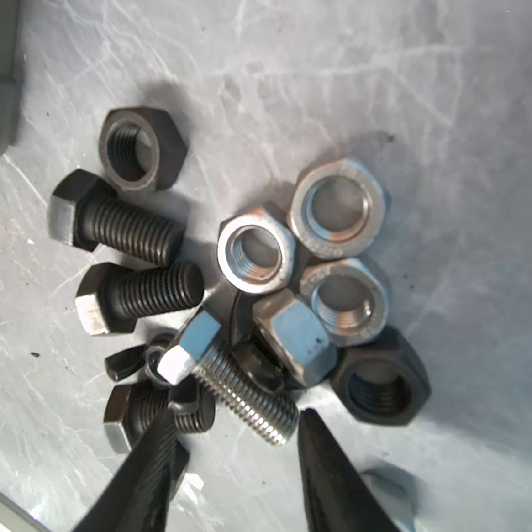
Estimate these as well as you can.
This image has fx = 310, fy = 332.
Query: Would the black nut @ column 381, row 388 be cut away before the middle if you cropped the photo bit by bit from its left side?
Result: no
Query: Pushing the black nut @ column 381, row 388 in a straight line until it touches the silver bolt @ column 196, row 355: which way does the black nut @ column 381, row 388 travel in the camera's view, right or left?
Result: left
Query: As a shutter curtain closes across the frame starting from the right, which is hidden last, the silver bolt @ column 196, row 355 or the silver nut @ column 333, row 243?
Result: the silver bolt
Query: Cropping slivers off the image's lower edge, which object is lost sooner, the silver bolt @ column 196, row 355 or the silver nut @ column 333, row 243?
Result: the silver bolt
